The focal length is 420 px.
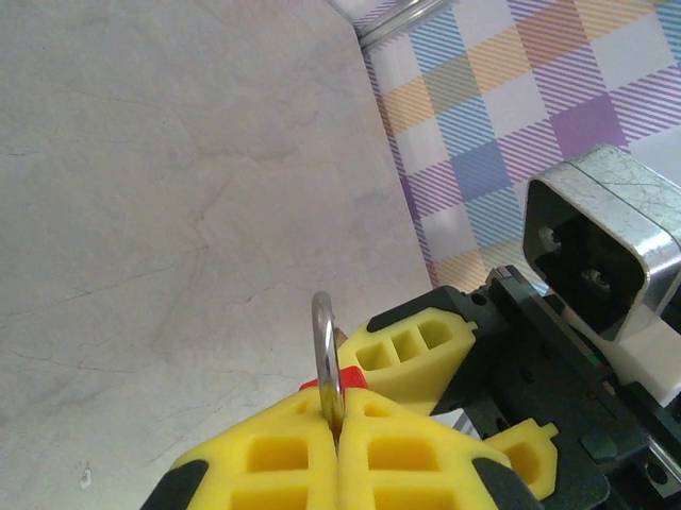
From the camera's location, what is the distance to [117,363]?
0.750 feet

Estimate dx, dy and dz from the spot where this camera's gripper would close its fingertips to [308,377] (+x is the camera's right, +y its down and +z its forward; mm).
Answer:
(-24, 70, 270)

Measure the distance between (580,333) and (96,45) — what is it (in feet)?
1.079

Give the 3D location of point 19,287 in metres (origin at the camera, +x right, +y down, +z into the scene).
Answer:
(-0.152, 0.015, 0.200)

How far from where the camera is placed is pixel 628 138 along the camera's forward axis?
0.643 meters

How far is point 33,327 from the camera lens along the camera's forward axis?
200mm

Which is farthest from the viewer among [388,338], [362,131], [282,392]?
[362,131]

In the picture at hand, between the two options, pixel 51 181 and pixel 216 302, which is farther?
pixel 216 302

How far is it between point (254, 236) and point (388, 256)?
10.85 inches

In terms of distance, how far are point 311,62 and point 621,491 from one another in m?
0.566

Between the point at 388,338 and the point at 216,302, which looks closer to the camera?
the point at 388,338

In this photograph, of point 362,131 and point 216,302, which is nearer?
point 216,302

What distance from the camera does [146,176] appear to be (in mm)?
281

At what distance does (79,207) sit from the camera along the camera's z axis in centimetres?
23.6

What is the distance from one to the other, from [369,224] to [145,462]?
40.9 centimetres

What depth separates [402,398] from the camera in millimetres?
155

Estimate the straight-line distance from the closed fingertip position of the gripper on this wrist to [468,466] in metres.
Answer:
0.037

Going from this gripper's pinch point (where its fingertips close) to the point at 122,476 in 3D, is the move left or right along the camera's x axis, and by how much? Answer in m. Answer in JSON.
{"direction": "left", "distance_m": 0.110}

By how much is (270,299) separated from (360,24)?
0.676 meters

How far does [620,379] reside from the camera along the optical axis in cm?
14.0

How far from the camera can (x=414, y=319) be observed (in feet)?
0.512

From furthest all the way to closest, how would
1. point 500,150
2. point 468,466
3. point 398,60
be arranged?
1. point 398,60
2. point 500,150
3. point 468,466

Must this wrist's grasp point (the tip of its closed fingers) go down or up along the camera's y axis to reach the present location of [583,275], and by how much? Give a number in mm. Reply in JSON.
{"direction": "up", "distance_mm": 30}

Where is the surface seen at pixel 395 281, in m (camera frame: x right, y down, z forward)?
(0.085, 0.035, 0.587)

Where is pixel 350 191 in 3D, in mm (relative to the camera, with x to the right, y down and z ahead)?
(21, -85, 548)

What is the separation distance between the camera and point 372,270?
535 millimetres

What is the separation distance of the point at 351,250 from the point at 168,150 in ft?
0.830
